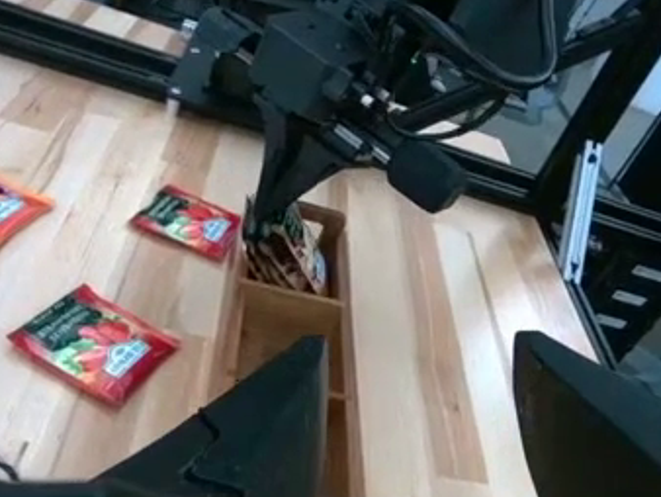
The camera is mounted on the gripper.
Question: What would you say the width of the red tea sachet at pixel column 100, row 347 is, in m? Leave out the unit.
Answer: 0.07

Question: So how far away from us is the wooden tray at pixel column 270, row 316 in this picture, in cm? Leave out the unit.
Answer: 41

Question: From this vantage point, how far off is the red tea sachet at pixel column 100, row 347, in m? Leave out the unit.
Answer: 0.37

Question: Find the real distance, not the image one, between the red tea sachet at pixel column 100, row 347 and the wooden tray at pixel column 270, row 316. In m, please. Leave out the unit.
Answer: 0.10

